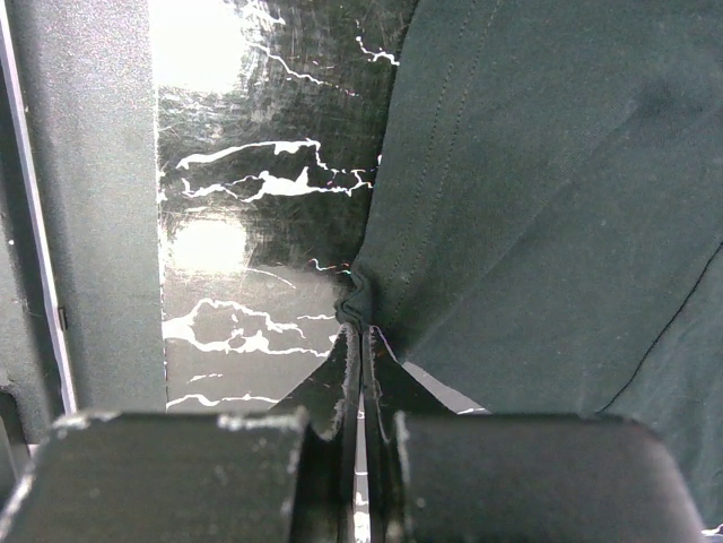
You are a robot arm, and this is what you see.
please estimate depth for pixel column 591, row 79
14.3 centimeters
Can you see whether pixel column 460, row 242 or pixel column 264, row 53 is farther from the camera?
Pixel column 460, row 242
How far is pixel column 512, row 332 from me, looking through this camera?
18.7 centimeters
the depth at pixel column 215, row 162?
13.7 centimeters
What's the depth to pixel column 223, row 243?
15.1 centimeters
